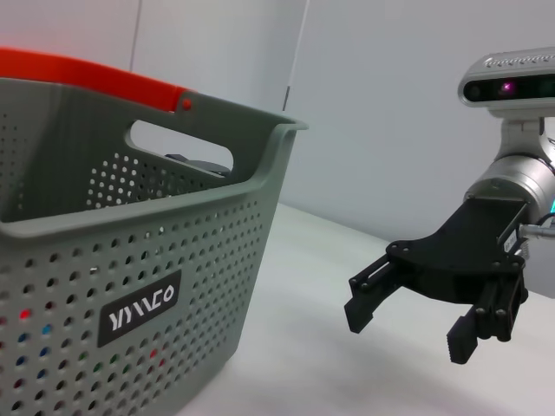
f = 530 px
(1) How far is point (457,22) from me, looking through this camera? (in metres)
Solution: 0.755 m
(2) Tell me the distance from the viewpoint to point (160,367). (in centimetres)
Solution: 29.2 cm
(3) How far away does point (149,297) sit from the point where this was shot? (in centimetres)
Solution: 25.9 cm
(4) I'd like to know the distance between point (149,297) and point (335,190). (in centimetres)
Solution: 64.0 cm
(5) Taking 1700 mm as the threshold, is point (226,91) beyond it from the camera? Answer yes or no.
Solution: No
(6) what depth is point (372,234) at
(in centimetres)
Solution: 86.1 cm
